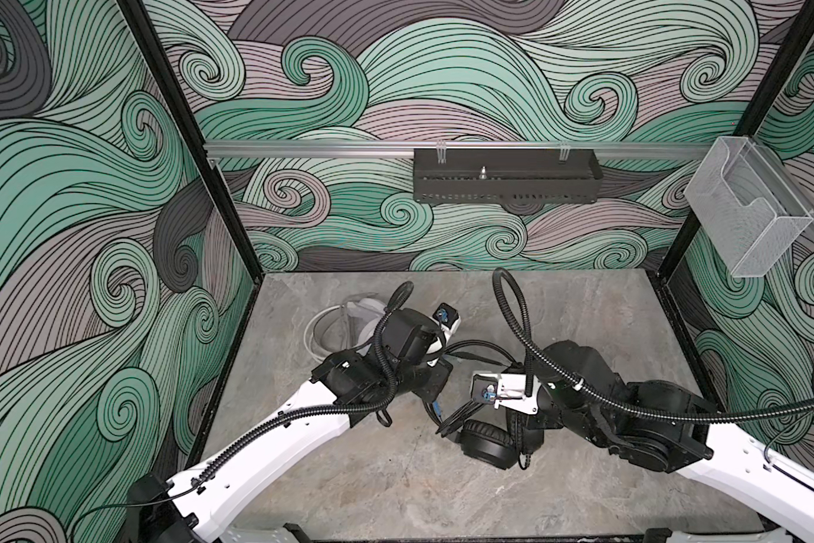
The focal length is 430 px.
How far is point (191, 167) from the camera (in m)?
0.98
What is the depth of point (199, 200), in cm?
100.6
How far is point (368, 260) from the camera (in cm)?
124.1
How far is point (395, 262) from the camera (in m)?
1.26
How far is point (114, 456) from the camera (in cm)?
73.8
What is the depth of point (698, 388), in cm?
101.1
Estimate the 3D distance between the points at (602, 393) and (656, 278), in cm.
98.4
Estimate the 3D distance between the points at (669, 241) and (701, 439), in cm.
94.7
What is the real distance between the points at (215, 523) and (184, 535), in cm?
3.1
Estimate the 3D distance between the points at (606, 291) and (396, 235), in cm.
61.5
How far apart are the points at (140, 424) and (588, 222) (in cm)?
112.6
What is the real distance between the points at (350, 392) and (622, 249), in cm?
102.0
